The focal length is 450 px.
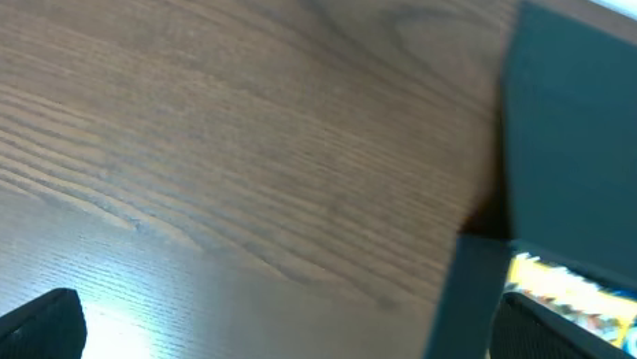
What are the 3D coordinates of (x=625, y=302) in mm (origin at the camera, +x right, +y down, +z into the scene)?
(260, 104, 402)

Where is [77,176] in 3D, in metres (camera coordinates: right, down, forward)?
(-0.199, -0.003, 0.352)

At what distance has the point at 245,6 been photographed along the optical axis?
0.39 m

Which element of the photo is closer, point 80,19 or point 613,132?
point 80,19

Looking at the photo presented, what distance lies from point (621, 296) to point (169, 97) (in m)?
0.42

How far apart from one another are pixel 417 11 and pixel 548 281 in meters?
0.27

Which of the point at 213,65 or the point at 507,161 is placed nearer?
the point at 213,65

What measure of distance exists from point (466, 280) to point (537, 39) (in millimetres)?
247

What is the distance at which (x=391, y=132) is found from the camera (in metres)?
0.41

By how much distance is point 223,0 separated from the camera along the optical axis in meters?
0.38

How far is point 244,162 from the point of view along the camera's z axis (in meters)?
0.38

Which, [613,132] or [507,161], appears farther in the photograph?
[613,132]

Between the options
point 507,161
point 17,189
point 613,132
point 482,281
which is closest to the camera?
point 17,189

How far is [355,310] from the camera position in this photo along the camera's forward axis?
0.40 m

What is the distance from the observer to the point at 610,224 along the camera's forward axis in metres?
0.46

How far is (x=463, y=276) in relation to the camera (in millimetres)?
416

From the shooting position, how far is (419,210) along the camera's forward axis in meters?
0.42

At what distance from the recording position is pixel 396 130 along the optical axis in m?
0.41

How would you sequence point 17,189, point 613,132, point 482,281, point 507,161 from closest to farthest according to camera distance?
point 17,189
point 482,281
point 507,161
point 613,132

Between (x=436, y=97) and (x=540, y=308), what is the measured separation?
0.36m

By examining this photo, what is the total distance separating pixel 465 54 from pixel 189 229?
0.30m

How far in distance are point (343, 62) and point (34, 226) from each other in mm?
297

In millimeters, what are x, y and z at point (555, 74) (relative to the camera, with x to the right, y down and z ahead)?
(234, -104, 453)
